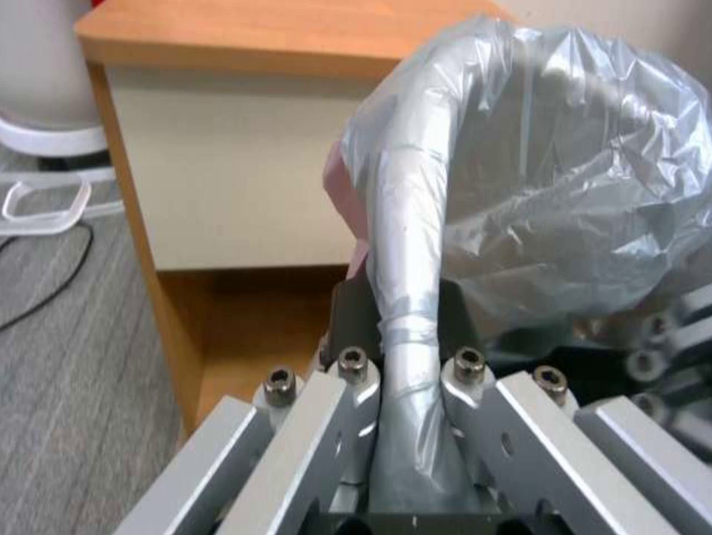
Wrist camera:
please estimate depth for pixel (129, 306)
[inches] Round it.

27 in.

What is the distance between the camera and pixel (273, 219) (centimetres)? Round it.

34 cm.

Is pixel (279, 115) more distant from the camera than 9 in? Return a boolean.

True

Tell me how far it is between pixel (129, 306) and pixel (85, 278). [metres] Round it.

0.11 m.

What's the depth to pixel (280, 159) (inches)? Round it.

12 in.

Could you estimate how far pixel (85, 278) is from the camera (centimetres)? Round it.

70 cm.

